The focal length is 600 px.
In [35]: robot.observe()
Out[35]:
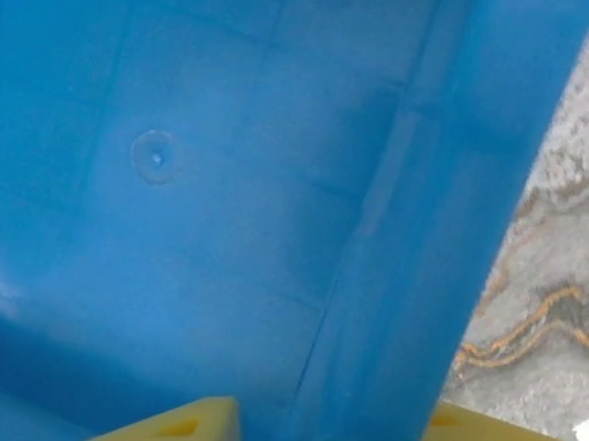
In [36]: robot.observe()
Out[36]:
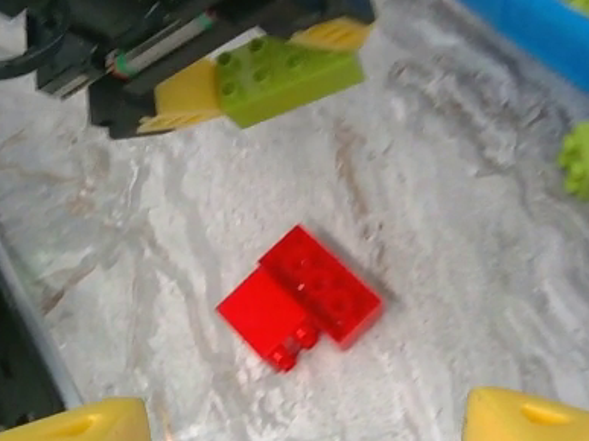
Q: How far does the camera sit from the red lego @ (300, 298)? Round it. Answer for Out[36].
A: 31 cm
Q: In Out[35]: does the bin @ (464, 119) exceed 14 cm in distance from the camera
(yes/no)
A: no
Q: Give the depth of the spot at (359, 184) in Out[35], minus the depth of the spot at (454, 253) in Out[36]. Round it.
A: -16 cm
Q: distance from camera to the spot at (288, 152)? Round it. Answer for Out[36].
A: 38 cm
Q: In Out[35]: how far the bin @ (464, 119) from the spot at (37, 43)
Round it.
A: 16 cm
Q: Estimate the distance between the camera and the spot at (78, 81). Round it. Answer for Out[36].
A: 20 cm
